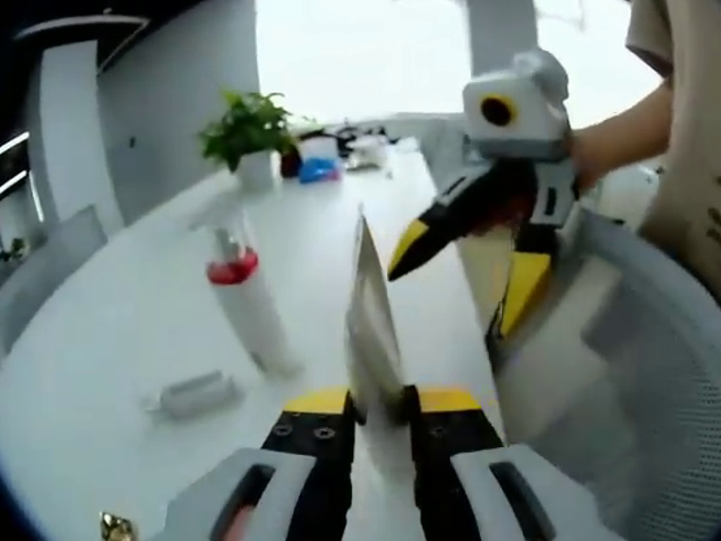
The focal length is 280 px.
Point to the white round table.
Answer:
[98, 338]

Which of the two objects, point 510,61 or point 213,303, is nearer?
point 213,303

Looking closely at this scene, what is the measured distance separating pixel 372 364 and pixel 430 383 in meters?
0.172

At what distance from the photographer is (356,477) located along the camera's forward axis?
16.8 cm

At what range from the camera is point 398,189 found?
27.66 inches

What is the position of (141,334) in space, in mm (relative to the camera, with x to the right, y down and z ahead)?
(-337, 98, 317)

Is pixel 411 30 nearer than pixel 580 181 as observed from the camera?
No

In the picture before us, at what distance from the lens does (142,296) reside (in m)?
0.400

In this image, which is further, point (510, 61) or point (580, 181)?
point (510, 61)

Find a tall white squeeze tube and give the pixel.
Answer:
(372,325)

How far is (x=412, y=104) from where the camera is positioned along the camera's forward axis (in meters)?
1.892

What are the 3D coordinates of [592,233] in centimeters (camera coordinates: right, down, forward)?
(18.6, -2.9, 16.4)

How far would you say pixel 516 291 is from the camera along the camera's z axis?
0.445 feet

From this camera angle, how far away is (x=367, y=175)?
0.864 metres

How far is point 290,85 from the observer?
72.47 inches

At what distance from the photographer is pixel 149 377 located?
0.825 ft

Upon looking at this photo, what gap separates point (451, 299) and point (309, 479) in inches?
11.95

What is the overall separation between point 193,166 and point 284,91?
1154 millimetres

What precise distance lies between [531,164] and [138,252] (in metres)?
0.846
